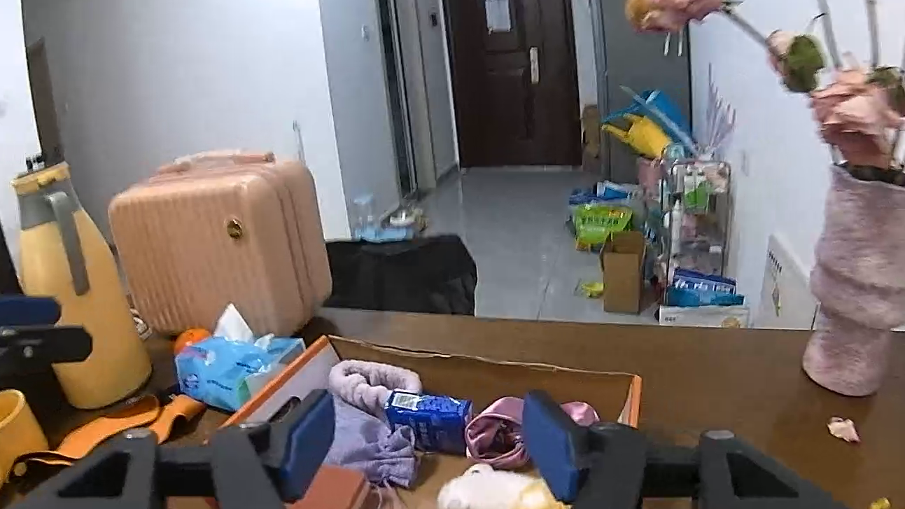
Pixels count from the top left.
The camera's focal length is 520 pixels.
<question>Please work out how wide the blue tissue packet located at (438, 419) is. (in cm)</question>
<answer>7.0 centimeters</answer>
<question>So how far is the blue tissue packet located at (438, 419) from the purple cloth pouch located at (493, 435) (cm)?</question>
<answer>5.0 centimeters</answer>
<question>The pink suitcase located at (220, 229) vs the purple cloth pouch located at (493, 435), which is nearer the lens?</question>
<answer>the purple cloth pouch</answer>
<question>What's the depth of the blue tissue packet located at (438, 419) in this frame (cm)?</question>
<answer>44.1 centimeters</answer>
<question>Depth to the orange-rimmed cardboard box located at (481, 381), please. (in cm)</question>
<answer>49.0 centimeters</answer>
